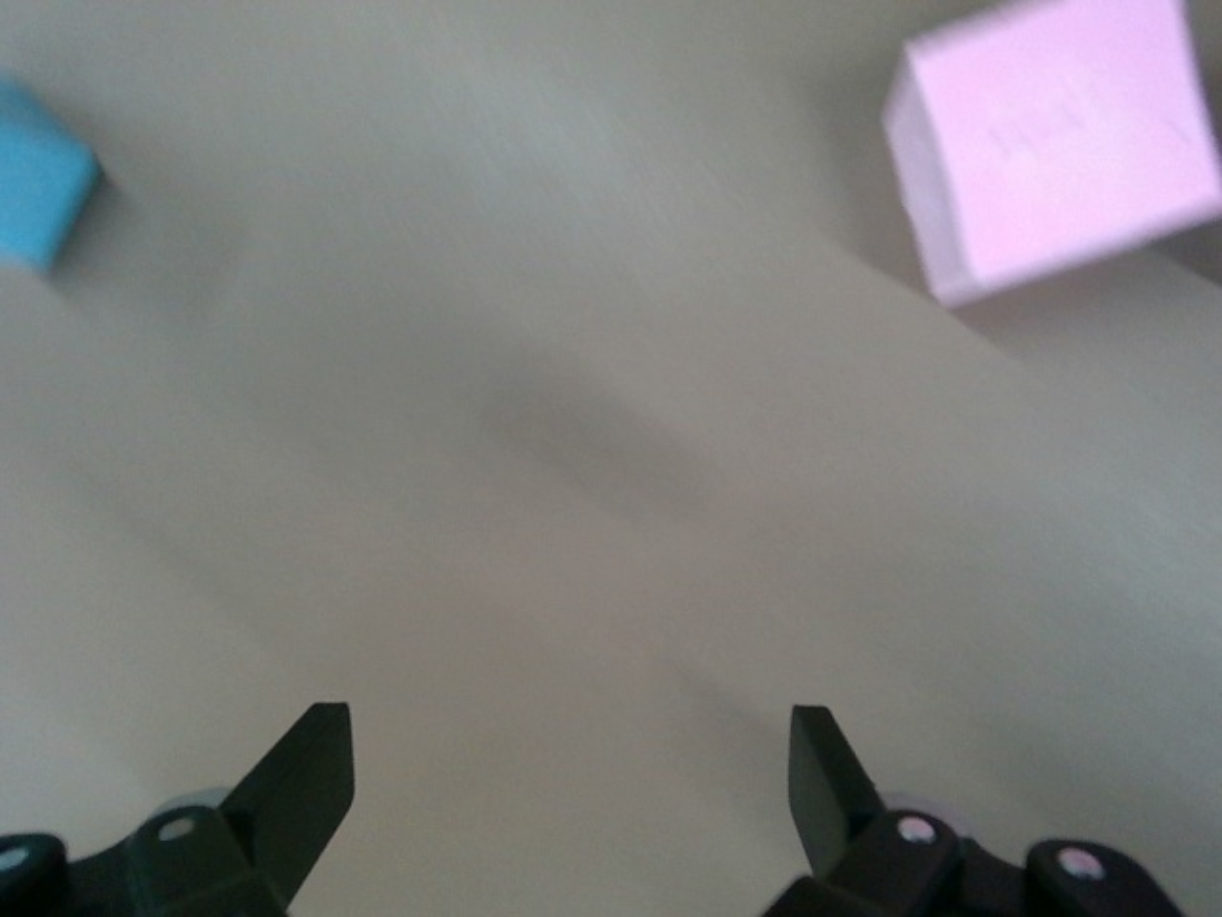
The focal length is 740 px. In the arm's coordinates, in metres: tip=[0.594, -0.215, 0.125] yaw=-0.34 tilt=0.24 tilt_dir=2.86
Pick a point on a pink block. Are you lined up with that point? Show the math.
Pink block: at (1051, 134)
Spot straight below the gripper: (669, 591)
Gap right in the image: about 0.111 m
Gap up in the image: about 0.141 m
Image right, in the arm's axes = (cos(yaw), sin(yaw)) = (cos(-0.34), sin(-0.34)) = (0.943, -0.333)
Image up, in the arm's axes = (-sin(yaw), cos(yaw)) = (0.333, 0.943)
Move = gap right * image right + gap up * image up = 0.111 * (0.943, -0.333) + 0.141 * (0.333, 0.943) = (0.152, 0.096) m
Goal = tip + move = (0.594, -0.215) + (0.152, 0.096) = (0.746, -0.119) m
Distance to move = sqrt(0.152^2 + 0.096^2) = 0.180 m
Lined up (within 0.02 m)? 0.180 >= 0.02, so no
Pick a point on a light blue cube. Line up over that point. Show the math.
Light blue cube: at (48, 170)
Spot straight below the gripper: (669, 591)
Gap right in the image: about -0.264 m
Gap up in the image: about 0.176 m
Image right, in the arm's axes = (cos(yaw), sin(yaw)) = (cos(-0.34), sin(-0.34)) = (0.943, -0.333)
Image up, in the arm's axes = (-sin(yaw), cos(yaw)) = (0.333, 0.943)
Move = gap right * image right + gap up * image up = -0.264 * (0.943, -0.333) + 0.176 * (0.333, 0.943) = (-0.190, 0.254) m
Goal = tip + move = (0.594, -0.215) + (-0.190, 0.254) = (0.404, 0.039) m
Distance to move = sqrt((-0.190)^2 + 0.254^2) = 0.317 m
Already lined up (within 0.02 m)? 0.317 >= 0.02, so no
